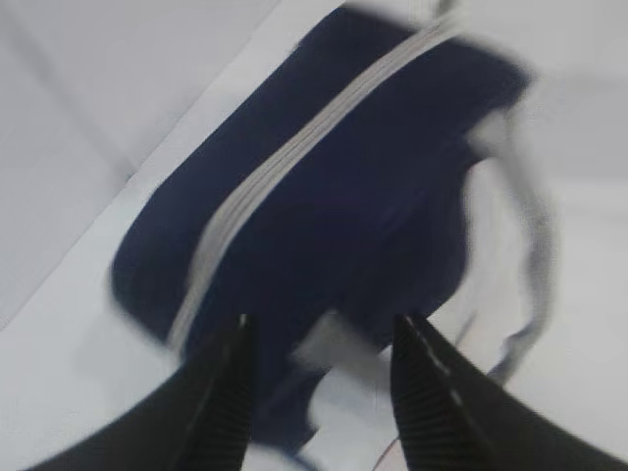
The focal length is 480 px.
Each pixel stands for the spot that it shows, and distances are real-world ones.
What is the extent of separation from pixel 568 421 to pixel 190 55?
1.626 ft

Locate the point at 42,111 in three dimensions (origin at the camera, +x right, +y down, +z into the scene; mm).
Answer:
(-239, -95, 429)

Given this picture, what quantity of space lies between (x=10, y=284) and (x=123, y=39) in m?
0.25

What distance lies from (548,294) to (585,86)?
0.22 m

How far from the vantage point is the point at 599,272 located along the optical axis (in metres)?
0.34

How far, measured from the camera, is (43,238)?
0.46 meters

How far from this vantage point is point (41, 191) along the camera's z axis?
1.468 feet

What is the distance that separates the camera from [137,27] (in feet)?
1.59

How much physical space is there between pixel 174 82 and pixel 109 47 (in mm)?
86

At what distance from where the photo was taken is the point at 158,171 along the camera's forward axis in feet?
1.75

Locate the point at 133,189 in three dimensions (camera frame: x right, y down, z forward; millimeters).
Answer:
(-195, -33, 525)

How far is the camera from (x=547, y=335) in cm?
32.8

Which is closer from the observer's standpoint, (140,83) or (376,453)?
(376,453)

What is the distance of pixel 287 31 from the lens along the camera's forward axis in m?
0.63

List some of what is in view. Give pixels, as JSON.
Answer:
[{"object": "bag", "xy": [325, 186]}]

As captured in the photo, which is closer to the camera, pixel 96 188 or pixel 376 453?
pixel 376 453

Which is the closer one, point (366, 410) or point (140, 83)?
point (366, 410)

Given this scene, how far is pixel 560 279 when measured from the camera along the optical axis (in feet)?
1.14
